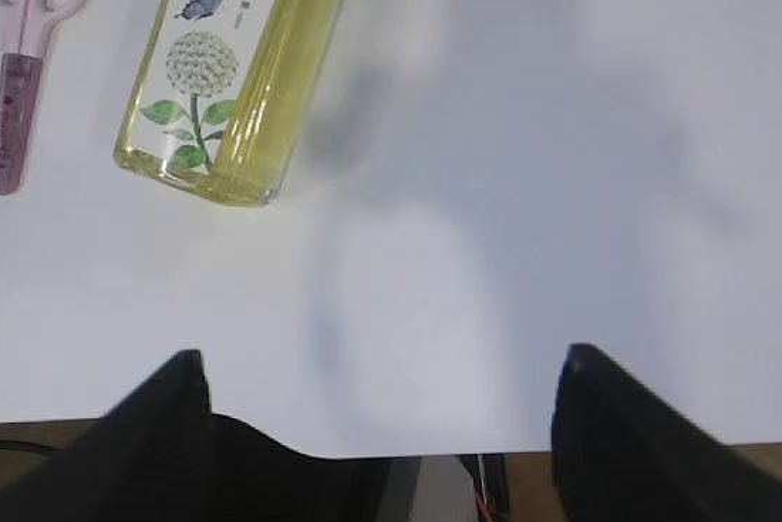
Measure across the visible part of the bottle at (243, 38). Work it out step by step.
True size ≈ 7.1 cm
Edges: (159, 12), (320, 63)
Apparent size = √((320 - 159)² + (63 - 12)²) = 169 px
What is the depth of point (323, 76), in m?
0.325
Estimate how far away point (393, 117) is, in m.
0.320
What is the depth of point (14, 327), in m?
0.350
